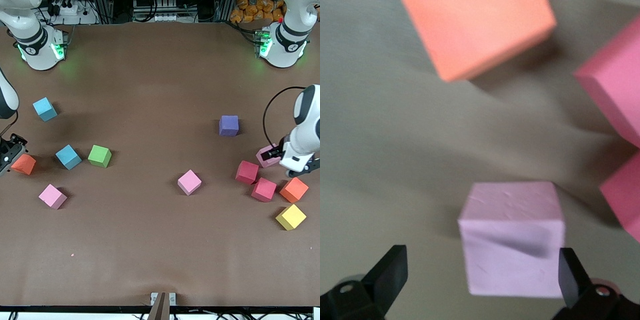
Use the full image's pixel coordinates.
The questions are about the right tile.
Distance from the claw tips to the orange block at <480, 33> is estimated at 13.1 cm.
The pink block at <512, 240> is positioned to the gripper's right.
